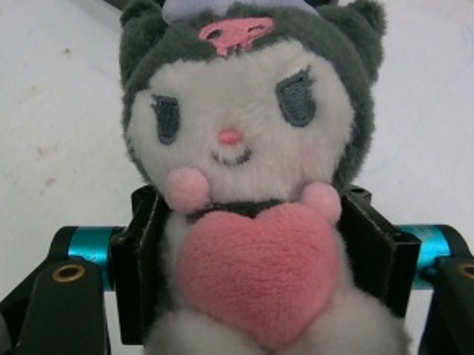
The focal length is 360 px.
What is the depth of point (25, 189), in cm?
27.8
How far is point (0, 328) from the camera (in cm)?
6.5
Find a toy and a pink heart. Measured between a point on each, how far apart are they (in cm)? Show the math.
Toy: pixel (248, 163), depth ≈ 7.8 cm
Pink heart: pixel (258, 272), depth ≈ 6.6 cm
Gap across the image ≈ 2.1 cm
Depth gap = 7.8 − 6.6 = 1.2 cm
Total distance = √(gap across the image² + depth gap²) = √(2.1² + 1.2²) = 2.4 cm
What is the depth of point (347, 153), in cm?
8.2
